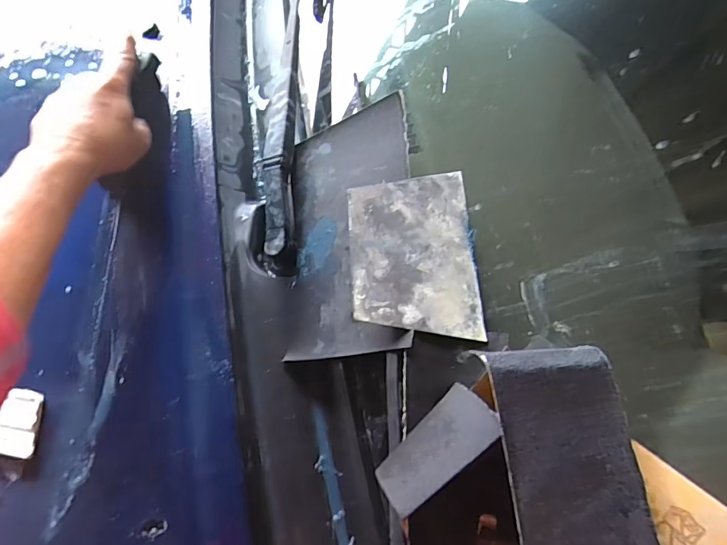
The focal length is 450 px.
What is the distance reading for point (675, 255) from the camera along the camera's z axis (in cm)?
31.7

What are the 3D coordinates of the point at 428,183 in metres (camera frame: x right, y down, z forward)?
(0.055, -0.077, 0.398)

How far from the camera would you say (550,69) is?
2.082ft

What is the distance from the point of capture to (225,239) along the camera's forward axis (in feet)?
1.501

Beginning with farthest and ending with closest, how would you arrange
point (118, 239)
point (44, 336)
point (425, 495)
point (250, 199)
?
point (250, 199)
point (118, 239)
point (44, 336)
point (425, 495)

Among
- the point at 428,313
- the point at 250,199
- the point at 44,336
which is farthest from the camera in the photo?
the point at 250,199

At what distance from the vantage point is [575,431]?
0.931 feet

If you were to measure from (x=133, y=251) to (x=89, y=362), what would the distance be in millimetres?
112

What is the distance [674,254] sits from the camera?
1.040 feet

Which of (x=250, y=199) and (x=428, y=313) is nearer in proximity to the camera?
(x=428, y=313)

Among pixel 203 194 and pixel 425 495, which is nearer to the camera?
pixel 425 495

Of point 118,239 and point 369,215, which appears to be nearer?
point 369,215

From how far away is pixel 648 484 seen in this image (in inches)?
11.32

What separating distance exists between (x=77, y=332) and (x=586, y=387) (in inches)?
16.10

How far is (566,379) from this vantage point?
29.1cm

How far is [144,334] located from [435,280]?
261mm

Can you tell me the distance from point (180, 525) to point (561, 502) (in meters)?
0.267

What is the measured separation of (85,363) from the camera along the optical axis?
0.382 metres

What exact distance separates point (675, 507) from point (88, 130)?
480 mm

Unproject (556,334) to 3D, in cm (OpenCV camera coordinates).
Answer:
(13.5, 4.4, 33.5)

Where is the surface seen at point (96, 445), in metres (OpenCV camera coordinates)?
(-0.221, 0.143, 0.356)

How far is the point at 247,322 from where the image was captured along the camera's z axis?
0.429 metres

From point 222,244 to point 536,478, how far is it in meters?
0.337
